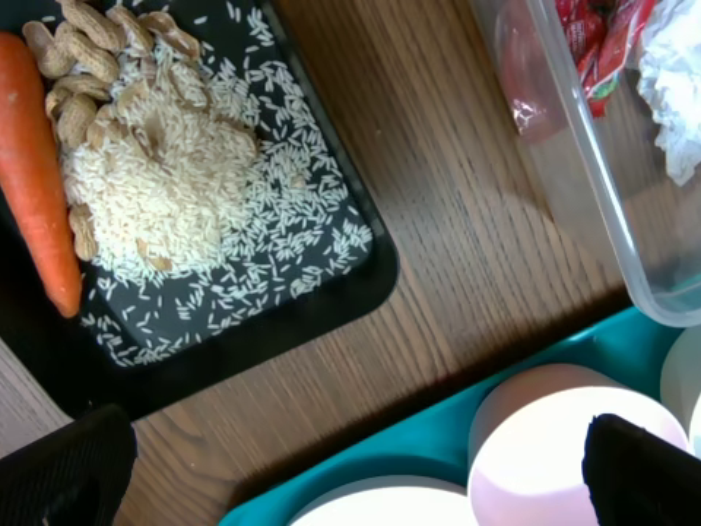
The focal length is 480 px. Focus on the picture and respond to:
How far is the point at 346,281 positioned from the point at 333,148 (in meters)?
0.071

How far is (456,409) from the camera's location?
28.5 cm

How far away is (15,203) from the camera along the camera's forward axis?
223mm

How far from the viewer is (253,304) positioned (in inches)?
10.40

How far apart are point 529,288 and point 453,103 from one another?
0.367ft

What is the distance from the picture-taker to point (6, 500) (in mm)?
63

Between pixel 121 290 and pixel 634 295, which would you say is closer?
pixel 634 295

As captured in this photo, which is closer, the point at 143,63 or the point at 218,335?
the point at 143,63

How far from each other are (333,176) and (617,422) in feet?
0.601

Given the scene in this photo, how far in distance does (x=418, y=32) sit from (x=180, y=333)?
7.96 inches

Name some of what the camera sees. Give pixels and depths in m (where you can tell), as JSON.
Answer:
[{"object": "red wrapper", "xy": [579, 43]}, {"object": "carrot", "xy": [24, 161], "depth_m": 0.215}, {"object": "black tray", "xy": [329, 278], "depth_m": 0.260}, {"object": "clear tub", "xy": [652, 278]}]

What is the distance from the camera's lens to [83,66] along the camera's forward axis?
21.7 cm

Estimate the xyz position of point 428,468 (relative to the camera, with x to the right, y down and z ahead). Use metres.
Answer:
(0.050, 0.131, 0.301)

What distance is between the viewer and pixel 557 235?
0.848 ft

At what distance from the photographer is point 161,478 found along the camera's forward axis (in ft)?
1.007

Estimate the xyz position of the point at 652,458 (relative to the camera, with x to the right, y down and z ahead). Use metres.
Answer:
(0.048, 0.031, 0.074)

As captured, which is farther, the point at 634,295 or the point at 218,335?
the point at 218,335

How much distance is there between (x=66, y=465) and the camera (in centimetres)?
7.5
